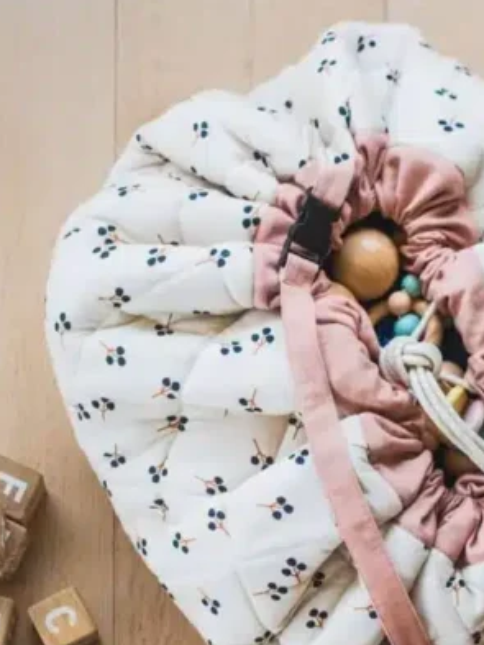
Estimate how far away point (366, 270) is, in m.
1.235
